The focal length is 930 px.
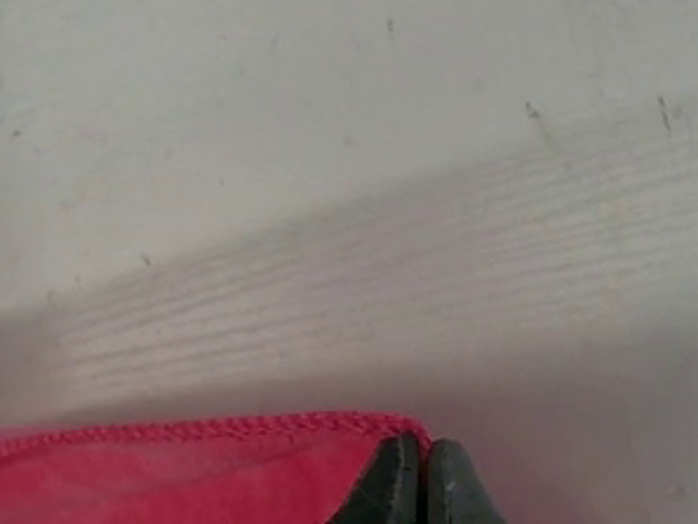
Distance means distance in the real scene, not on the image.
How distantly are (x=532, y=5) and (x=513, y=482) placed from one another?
0.161 m

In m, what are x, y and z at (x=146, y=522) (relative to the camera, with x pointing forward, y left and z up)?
(0.323, 0.070, -0.091)

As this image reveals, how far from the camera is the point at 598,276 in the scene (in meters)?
0.304

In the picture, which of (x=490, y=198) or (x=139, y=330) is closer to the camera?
(x=490, y=198)

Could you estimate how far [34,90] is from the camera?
1.222 ft

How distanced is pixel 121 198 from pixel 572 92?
0.171m

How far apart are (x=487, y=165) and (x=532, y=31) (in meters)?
0.046

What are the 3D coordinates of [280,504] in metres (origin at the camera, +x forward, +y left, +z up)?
(0.308, 0.023, -0.081)

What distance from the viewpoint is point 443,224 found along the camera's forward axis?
1.052 feet

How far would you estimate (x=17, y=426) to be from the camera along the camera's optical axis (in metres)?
0.372

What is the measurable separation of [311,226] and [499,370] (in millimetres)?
84

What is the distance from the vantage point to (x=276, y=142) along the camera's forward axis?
1.118 feet

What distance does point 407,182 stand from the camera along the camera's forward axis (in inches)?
12.79

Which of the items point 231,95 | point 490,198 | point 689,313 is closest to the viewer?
point 689,313

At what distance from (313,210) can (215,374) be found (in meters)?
0.072

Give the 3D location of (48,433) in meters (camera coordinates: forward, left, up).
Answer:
(0.334, 0.106, -0.061)

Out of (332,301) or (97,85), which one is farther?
(97,85)

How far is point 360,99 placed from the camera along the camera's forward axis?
0.331m

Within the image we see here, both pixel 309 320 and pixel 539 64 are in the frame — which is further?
pixel 309 320

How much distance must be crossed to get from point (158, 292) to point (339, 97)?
9.9 centimetres

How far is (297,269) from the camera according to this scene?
337 millimetres

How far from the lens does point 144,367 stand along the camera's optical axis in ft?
1.169

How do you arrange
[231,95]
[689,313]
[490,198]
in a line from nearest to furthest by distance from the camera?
1. [689,313]
2. [490,198]
3. [231,95]
